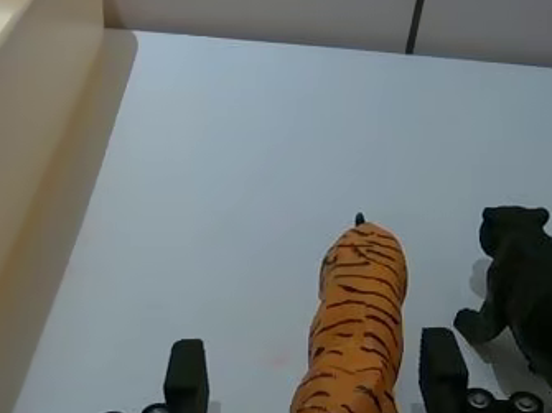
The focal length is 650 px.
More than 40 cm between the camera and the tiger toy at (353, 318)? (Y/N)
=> N.
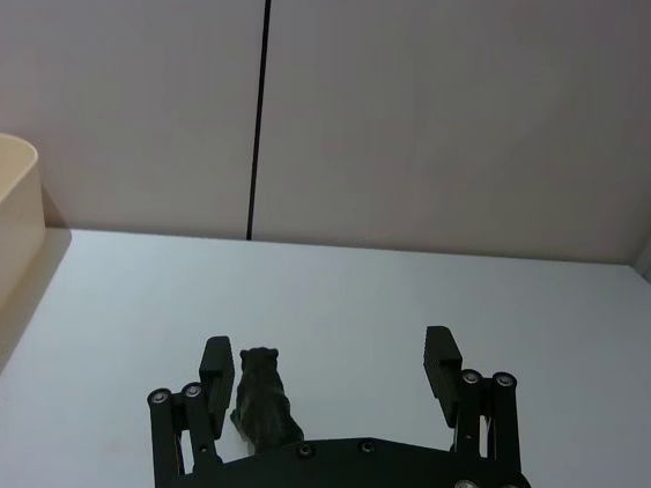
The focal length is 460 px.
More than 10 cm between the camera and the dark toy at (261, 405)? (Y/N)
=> Y.
